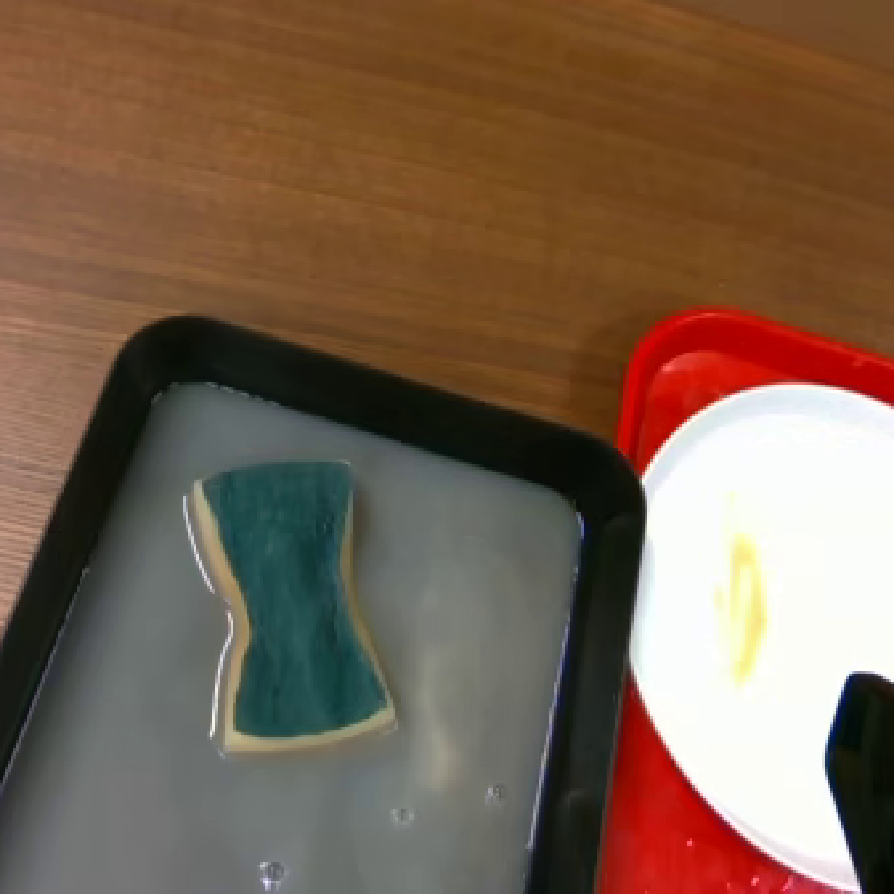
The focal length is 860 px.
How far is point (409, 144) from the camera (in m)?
0.392
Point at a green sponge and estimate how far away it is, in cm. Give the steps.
Position in the image: (303, 699)
Opposite edges: (260, 465), (311, 747)
Span in pixels = √((311 - 260)² + (747 - 465)²) = 287 px
Actual span ≈ 9.2 cm
Distance from the camera = focal length · actual span / span in pixels = 860 · 9.2 / 287 = 27.6 cm
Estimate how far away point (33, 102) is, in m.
0.365
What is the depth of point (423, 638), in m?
0.305
